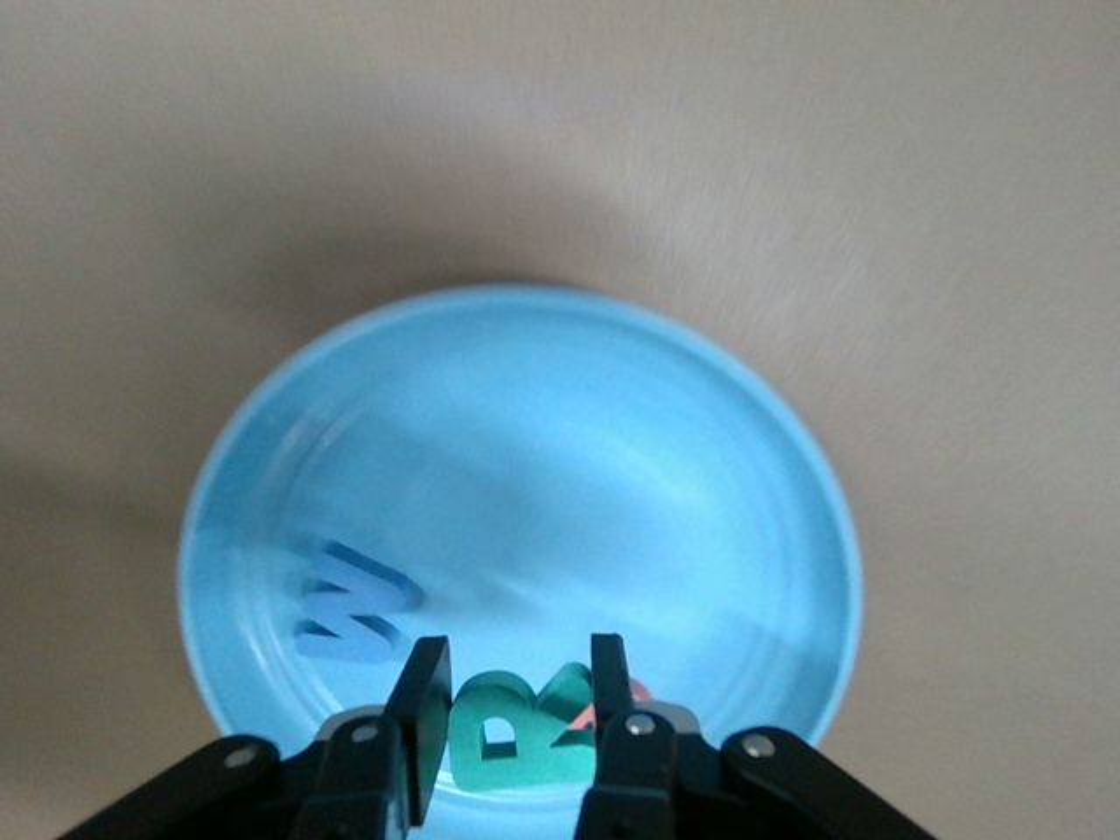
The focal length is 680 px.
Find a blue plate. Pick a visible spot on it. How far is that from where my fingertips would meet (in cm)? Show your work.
Where the fingertips would meet: pixel (519, 669), depth ≈ 16.4 cm
Blue plate: pixel (531, 468), depth ≈ 20.5 cm
Forward = object depth − fingertip depth = 20.5 − 16.4 = 4.1 cm
Right of the fingertips ≈ 0.1 cm
Down from the fingertips ≈ -4.6 cm
Distance = √(forward² + right² + down²) = √(4.1² + 0.1² + (-4.6)²) = 6.2 cm
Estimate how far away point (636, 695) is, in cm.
22.0
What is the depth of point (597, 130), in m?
0.182
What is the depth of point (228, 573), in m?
0.202
